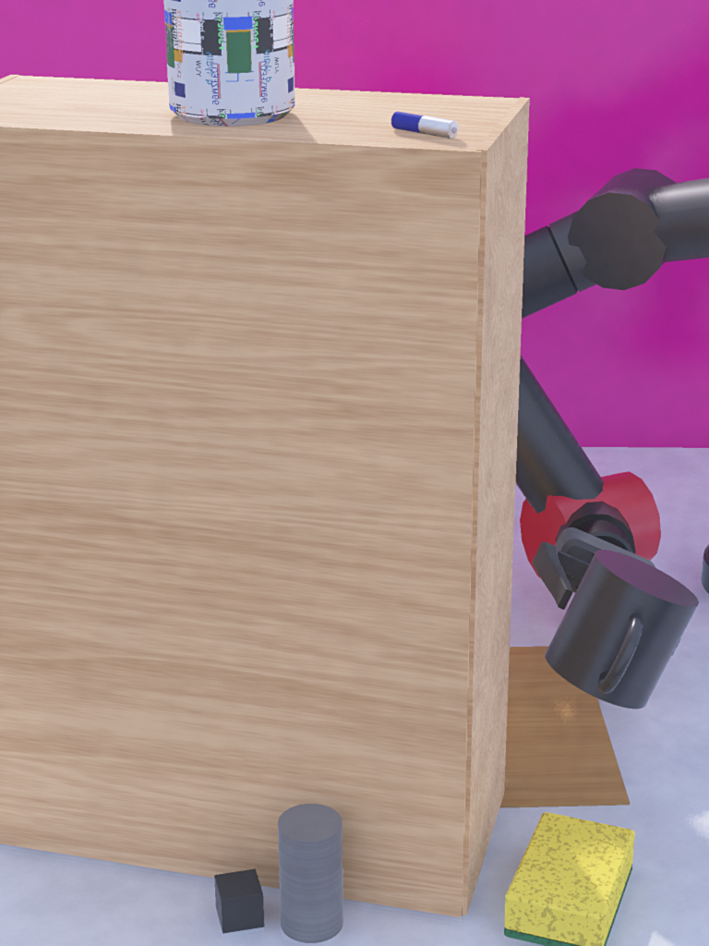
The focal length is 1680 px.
What's the spatial distance between the sponge at (569, 882) and the cylinder at (310, 872)? Answer in centimetres. Reply in plain English.
=> The sponge at (569, 882) and the cylinder at (310, 872) are 18 cm apart.
What's the minimum gripper opening that fits around the mug at (620, 629)? Answer in centimetres. Reply in plain English.
=> The span of the mug at (620, 629) from edge to edge is 8 cm.
gripper aperture needed for the block at (239, 901)? Answer in centimetres. Reply in plain English.
=> The true width of the block at (239, 901) is 3 cm.
